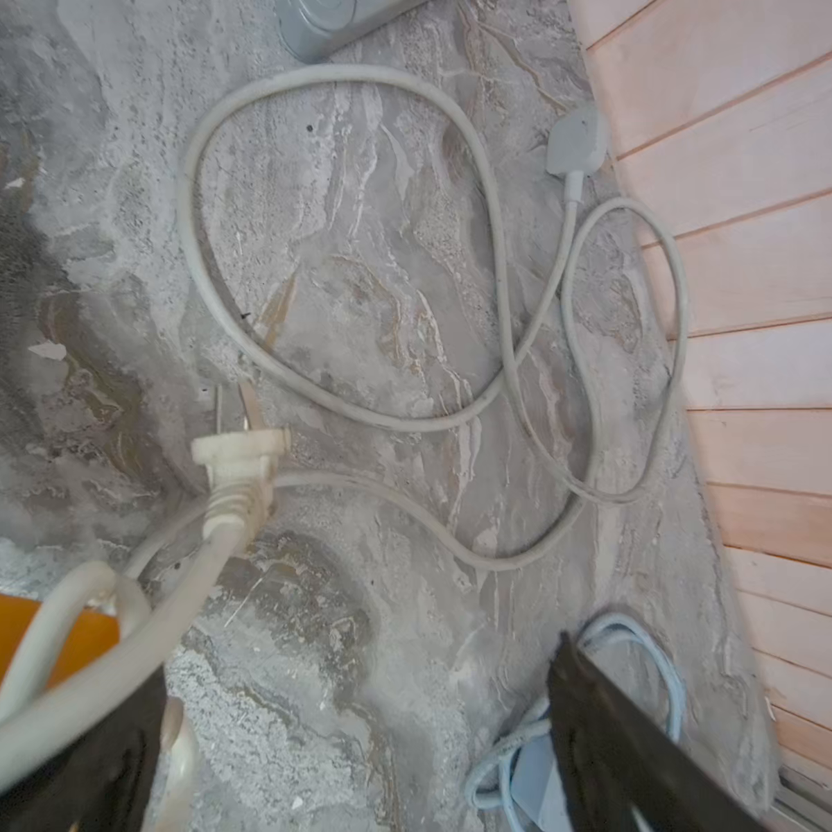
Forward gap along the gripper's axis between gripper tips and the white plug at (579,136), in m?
0.268 metres
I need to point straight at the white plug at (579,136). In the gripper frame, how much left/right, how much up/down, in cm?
13.3 centimetres to the right / 10.1 centimetres up
